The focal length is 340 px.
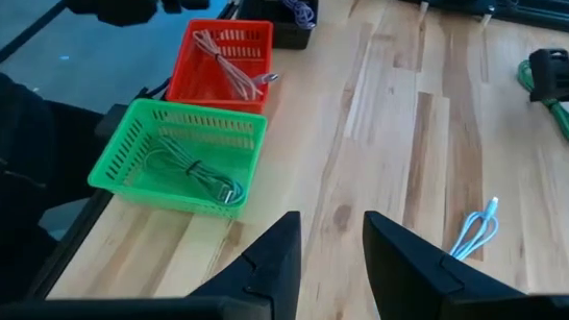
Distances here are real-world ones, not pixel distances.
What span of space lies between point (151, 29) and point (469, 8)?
1739 mm

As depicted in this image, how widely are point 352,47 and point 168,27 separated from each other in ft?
5.401

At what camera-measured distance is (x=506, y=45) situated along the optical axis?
53.0 centimetres

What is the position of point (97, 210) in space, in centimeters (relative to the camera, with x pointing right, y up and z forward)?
(-20.2, -5.4, 37.6)

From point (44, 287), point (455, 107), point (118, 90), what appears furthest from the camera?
point (118, 90)

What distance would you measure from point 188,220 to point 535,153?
0.433 m

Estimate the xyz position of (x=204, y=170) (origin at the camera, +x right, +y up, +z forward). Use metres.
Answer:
(-0.081, -0.011, 0.352)

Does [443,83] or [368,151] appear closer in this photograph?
[368,151]

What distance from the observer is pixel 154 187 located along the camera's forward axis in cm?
38.7

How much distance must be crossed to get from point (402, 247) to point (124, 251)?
0.343 m

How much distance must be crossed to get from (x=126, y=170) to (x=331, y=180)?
0.750 ft

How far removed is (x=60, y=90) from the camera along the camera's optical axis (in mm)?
1639

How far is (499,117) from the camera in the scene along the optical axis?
0.446 metres

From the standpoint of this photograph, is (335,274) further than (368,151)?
No

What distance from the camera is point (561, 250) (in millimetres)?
341

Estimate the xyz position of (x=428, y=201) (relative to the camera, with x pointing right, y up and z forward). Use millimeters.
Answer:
(166, -48, 377)

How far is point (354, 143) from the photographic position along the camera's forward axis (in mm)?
425

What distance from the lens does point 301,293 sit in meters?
0.326

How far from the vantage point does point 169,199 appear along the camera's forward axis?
13.00 inches

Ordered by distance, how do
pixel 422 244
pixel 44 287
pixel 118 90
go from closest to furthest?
pixel 422 244 → pixel 44 287 → pixel 118 90

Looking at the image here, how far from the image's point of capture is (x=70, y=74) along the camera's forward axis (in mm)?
1697

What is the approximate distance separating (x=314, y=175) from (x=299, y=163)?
0.080ft

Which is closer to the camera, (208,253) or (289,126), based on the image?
(208,253)
